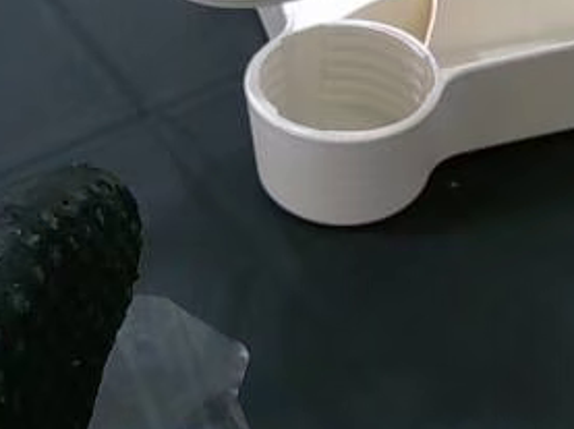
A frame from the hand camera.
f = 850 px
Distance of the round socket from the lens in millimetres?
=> 259 mm
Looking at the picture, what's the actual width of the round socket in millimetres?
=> 51 mm
